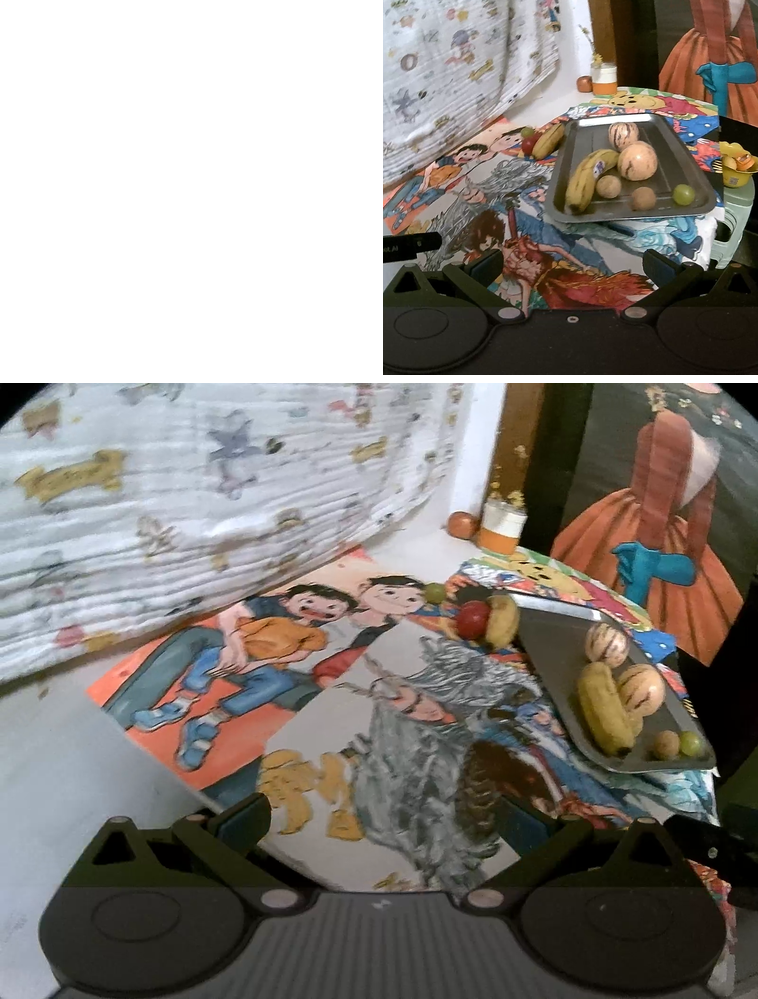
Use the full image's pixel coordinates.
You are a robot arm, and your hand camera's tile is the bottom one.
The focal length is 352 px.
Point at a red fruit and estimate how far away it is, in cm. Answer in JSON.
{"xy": [473, 619], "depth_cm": 32.0}
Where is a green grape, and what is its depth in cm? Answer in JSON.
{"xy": [435, 592], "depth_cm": 37.7}
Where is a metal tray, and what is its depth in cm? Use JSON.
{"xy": [549, 630], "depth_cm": 38.8}
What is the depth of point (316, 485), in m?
0.28
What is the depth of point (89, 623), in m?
0.17
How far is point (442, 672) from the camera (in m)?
0.28
